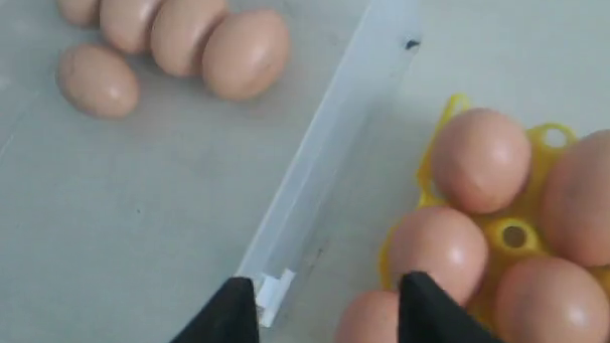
Are both of these false from the camera's view: 'the brown egg @ (481, 152) is right of the gripper' and 'the gripper is left of the brown egg @ (481, 152)'?

no

If a printer prints this photo starting from its bottom edge, which of the brown egg @ (481, 152) or the smaller-looking egg @ (554, 314) gets printed first?

the smaller-looking egg

If air were blown at the smaller-looking egg @ (554, 314) from the outside inward toward the photo's middle, which way would the smaller-looking egg @ (554, 314) be pushed, left or right?

left

